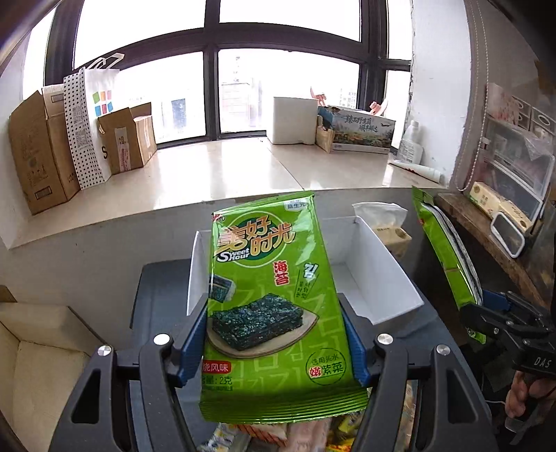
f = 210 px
1. whats closer to the camera the white box at column 378, row 264 or point column 375, row 344
point column 375, row 344
2. Relative to the camera, is the seaweed snack pack at column 272, row 299 nearer than point column 339, row 169? Write 1 for yes and 0 for no.
1
3. How far back from the lens is point column 270, row 230 in millimeters? A rough figure will do. Digits only.
128
4. depth from camera for point column 243, row 193
Use millimeters. A rough figure will do. Digits only.
408
5. For point column 131, row 258 and point column 250, row 370, which is farther from the camera?
point column 131, row 258
6. Point column 121, row 295 — depth in millimeters? A rough figure will do. Digits only.
456
